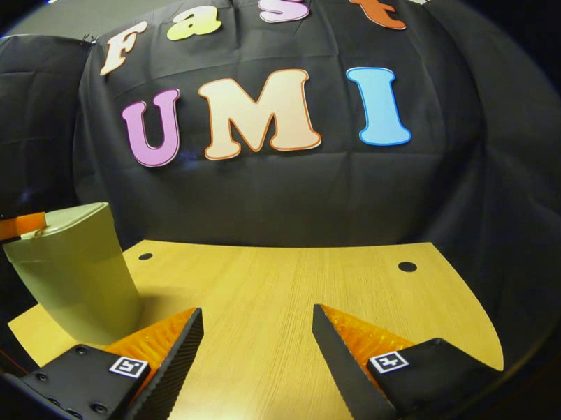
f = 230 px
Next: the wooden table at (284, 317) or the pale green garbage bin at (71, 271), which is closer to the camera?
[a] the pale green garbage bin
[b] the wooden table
[a]

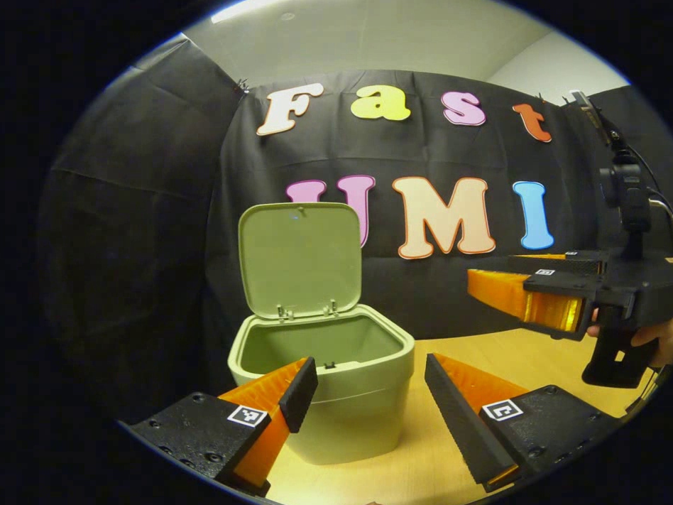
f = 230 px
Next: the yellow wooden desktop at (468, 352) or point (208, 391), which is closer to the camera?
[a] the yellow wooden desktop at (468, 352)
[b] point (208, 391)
[a]

